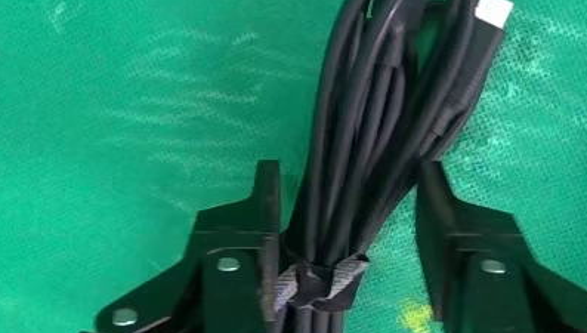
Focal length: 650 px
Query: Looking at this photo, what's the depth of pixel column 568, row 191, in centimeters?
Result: About 17.5cm.
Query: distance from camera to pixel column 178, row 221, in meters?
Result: About 0.189m.
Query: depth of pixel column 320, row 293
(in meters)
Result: About 0.162m.
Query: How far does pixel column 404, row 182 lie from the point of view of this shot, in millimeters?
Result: About 160mm.
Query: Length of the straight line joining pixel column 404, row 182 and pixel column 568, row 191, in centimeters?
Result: About 5.1cm.
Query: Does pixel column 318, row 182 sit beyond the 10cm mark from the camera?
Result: Yep.
